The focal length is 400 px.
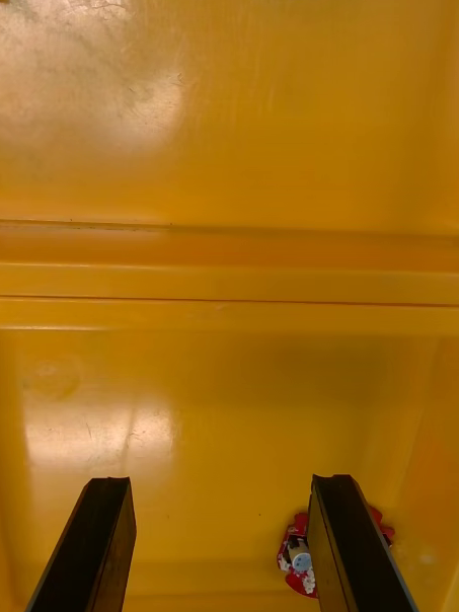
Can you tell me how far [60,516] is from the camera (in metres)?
0.290

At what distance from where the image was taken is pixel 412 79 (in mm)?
205

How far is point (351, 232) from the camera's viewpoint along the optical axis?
23.1cm

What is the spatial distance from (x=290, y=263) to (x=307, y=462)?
0.588ft

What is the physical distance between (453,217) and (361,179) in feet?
0.207

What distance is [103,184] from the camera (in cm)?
21.0

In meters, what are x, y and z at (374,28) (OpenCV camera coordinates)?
(0.072, -0.138, 0.195)

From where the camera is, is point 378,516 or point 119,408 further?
point 378,516

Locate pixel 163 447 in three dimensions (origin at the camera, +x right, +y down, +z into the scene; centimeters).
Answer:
(-4.6, 9.8, 27.5)

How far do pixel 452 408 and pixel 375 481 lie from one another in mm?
88

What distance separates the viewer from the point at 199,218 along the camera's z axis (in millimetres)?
221

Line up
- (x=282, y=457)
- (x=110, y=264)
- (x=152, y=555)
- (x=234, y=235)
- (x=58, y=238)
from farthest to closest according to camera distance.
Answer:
(x=152, y=555) > (x=282, y=457) > (x=234, y=235) > (x=58, y=238) > (x=110, y=264)

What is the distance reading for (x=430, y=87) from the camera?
207 millimetres

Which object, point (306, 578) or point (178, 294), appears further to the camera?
point (306, 578)

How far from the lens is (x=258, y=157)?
0.212 metres

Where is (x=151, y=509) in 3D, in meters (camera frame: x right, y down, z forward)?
(-0.058, 0.151, 0.294)

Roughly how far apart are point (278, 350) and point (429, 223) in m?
0.118

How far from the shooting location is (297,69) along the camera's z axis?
199mm

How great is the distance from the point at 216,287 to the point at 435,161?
15.1cm

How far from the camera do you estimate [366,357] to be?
265 mm

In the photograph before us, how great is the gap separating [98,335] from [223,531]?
0.612 feet

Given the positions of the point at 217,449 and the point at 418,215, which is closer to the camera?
the point at 418,215

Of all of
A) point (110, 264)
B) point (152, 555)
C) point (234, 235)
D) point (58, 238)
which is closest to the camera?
point (110, 264)
